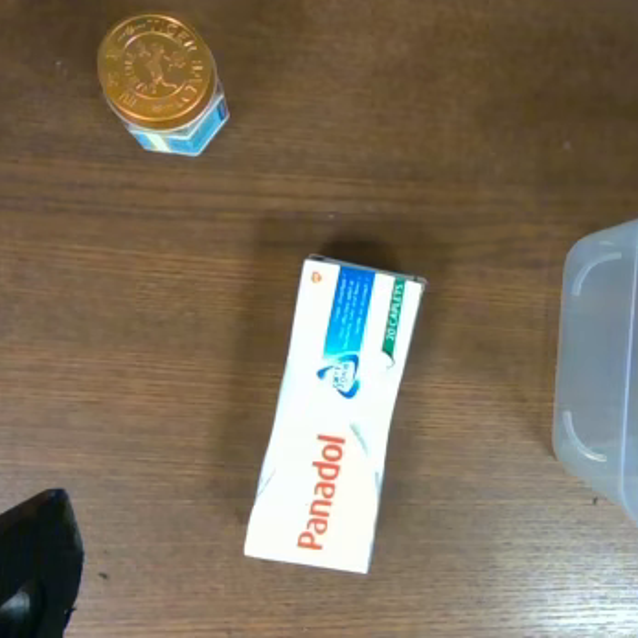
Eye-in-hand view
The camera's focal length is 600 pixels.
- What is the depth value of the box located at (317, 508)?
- Approximately 23.5 cm
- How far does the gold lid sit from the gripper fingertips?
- Approximately 17.9 cm
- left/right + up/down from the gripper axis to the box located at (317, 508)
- Left by 2.2 cm, down by 10.2 cm
